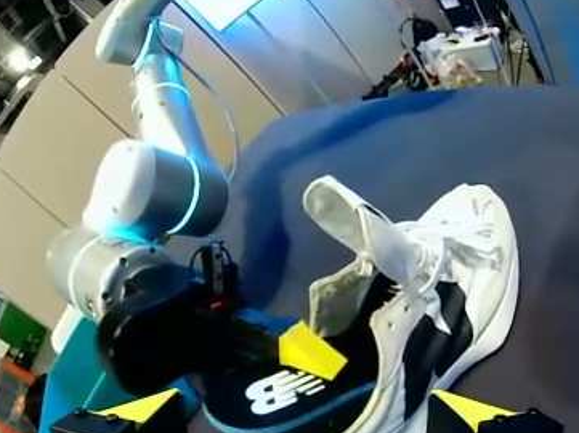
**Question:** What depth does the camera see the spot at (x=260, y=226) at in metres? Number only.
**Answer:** 0.62

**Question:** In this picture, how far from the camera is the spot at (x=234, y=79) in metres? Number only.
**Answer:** 2.10

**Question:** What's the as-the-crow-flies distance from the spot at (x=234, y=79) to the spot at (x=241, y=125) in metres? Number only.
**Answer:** 0.32

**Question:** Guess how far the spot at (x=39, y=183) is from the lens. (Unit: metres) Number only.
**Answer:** 1.89

